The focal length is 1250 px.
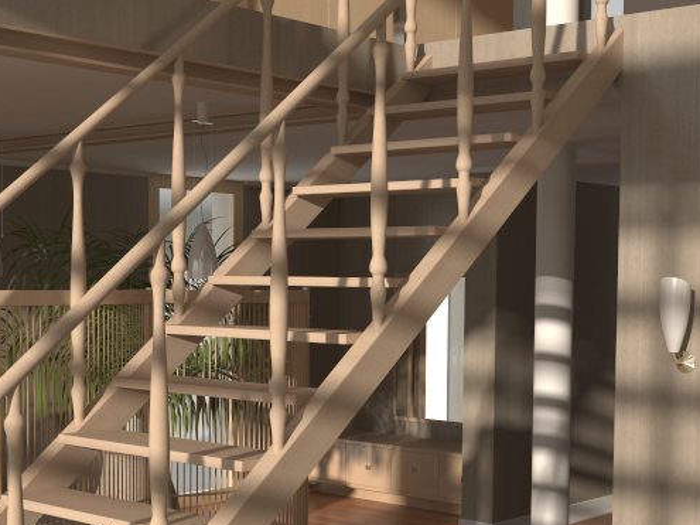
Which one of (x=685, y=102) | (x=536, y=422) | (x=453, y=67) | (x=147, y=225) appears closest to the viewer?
(x=685, y=102)

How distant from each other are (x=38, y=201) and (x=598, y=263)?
3848 mm

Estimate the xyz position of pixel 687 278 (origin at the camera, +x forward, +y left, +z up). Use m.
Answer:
(4.60, -1.25, -0.06)

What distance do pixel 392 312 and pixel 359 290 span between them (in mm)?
6337

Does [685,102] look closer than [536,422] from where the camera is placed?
Yes

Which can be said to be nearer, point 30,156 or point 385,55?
point 385,55

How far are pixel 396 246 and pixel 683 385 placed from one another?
5421 millimetres

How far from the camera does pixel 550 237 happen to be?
6.51 m

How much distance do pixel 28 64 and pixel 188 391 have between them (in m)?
1.61

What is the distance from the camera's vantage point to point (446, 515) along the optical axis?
8.83m

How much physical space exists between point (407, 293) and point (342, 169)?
124 cm

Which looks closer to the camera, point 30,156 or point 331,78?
point 331,78

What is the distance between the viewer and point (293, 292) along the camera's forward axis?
5063mm

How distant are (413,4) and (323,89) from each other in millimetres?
552

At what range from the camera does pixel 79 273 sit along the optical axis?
4107 millimetres

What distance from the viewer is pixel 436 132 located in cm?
614

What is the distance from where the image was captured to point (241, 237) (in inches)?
375

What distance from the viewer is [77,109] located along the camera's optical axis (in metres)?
6.12

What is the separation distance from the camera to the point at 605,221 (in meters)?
8.94

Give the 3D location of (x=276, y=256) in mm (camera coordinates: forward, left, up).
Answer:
(3484, 202, 14)

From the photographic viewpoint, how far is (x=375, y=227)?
3.79 metres

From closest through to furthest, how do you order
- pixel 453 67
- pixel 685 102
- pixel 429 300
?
pixel 429 300
pixel 685 102
pixel 453 67

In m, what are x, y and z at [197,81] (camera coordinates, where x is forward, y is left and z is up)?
(4.66, 0.55, 0.65)
